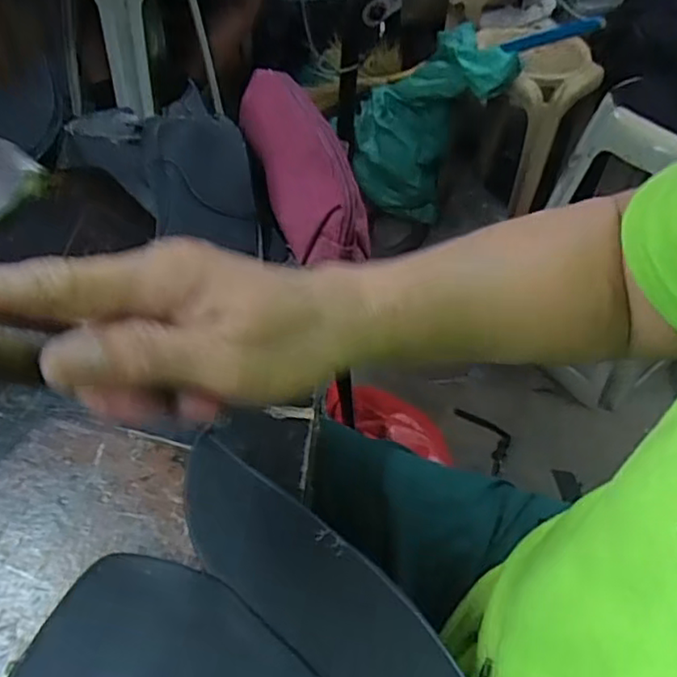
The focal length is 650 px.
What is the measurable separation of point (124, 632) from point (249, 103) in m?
0.45

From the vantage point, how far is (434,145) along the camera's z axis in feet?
5.12

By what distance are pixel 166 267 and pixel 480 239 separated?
18.0cm

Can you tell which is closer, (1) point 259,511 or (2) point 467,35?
(1) point 259,511

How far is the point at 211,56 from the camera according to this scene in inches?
75.42

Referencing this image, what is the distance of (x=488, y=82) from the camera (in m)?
1.29

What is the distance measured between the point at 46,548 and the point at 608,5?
1758 mm

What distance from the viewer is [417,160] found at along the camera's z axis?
1563mm

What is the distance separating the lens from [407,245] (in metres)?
1.65

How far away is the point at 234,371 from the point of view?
221 mm

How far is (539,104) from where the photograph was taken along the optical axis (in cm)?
140.4

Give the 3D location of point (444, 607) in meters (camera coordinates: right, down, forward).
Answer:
(0.068, 0.172, 0.414)

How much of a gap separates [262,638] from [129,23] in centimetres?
171.6

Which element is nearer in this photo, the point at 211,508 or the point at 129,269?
the point at 129,269

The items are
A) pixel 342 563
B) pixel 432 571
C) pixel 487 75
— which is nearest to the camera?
pixel 342 563

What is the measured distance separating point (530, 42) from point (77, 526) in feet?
4.13

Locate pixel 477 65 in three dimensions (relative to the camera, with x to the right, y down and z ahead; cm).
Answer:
(28.2, -55.3, 130.9)

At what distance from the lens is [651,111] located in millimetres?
1035

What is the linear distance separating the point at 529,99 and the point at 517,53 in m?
0.14

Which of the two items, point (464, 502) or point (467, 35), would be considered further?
point (467, 35)

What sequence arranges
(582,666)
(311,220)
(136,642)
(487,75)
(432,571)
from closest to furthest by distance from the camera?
(582,666) → (136,642) → (432,571) → (311,220) → (487,75)

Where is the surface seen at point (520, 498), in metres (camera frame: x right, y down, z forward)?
(0.134, 0.118, 0.477)

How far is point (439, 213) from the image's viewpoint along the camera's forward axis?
1657mm
